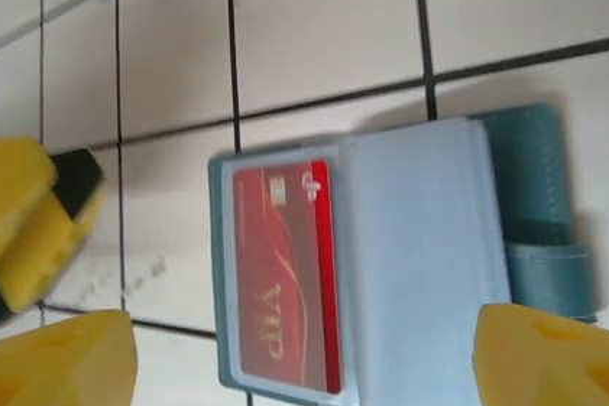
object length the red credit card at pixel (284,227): 8 centimetres
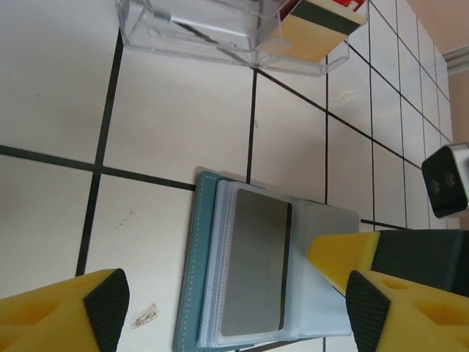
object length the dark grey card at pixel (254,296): 9 centimetres
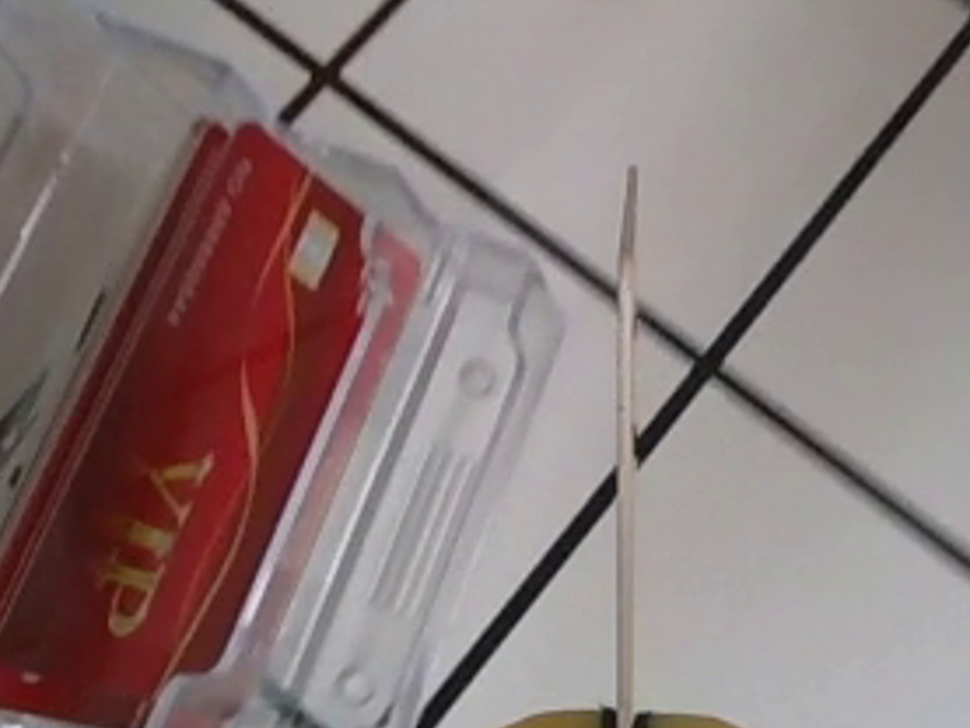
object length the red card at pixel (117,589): 9 centimetres
